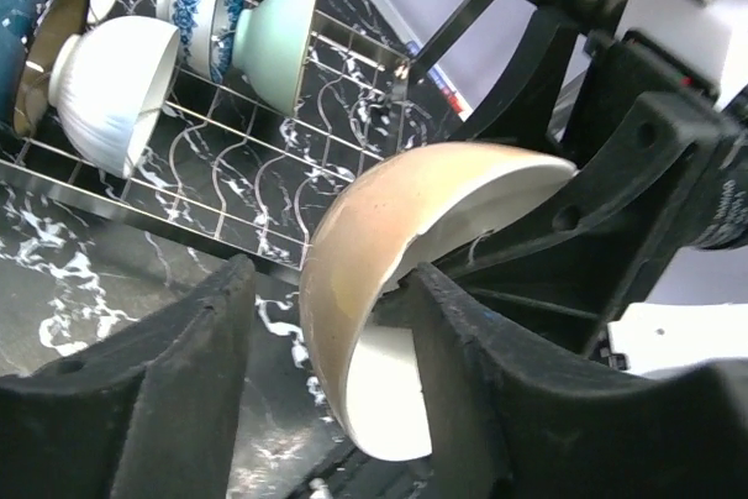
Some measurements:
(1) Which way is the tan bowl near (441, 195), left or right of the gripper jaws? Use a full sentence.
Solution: With respect to the fingers, the tan bowl near (441, 195) is located on the right.
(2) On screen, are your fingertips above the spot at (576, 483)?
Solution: Yes.
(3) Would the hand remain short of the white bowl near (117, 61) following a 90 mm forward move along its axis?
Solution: yes
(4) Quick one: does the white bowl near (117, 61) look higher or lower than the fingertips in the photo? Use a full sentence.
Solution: The white bowl near (117, 61) is higher in the photo.
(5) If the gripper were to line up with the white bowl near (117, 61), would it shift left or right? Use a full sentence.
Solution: For alignment with the white bowl near (117, 61), the direction of travel is left.
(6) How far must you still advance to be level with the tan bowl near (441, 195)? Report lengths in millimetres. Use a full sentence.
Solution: Ignoring sideways offset, the tan bowl near (441, 195) is ahead of the fingertips along the tool axis by 23 mm.
